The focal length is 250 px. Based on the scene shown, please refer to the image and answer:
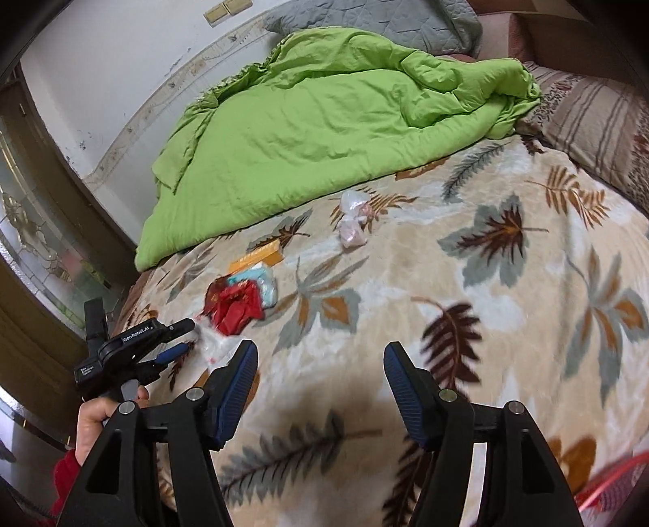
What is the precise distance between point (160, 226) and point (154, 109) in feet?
1.889

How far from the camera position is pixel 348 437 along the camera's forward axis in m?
0.181

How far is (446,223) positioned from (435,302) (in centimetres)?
13.1

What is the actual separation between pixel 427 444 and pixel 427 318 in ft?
0.597

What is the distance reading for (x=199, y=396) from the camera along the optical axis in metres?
0.073

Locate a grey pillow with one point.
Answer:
(365, 18)

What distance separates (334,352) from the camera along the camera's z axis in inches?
9.86

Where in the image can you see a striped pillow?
(587, 125)

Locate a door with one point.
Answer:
(36, 243)

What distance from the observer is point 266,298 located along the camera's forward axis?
1.114 feet

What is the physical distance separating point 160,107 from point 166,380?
3.328 ft

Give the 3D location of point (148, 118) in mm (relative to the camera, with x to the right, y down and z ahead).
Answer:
(-724, -681, 691)

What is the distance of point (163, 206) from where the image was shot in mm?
629

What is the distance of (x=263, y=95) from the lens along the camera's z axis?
1.899ft

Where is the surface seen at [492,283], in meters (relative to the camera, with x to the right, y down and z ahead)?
(0.177, 0.003, 0.212)

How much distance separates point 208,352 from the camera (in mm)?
336

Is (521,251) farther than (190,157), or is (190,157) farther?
(190,157)

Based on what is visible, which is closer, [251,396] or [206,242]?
[251,396]

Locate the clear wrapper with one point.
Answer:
(353, 221)

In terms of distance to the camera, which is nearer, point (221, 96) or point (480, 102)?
point (480, 102)

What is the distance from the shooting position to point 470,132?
1.219 ft
